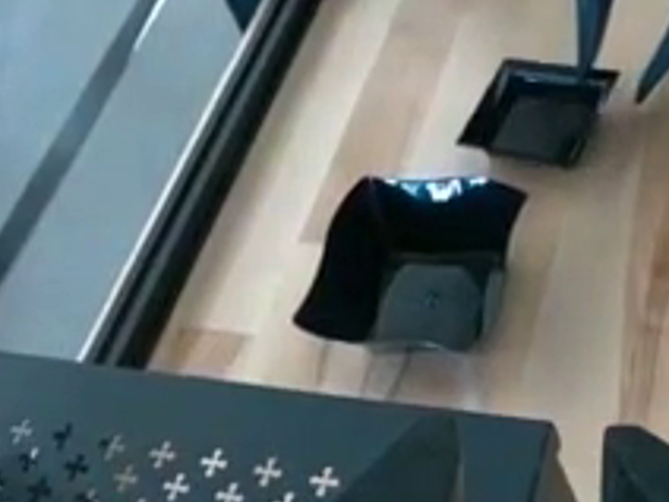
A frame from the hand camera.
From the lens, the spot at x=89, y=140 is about 207.3cm away.
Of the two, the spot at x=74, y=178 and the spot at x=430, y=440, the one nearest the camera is the spot at x=430, y=440.
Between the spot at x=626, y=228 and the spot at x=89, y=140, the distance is 174.8cm.
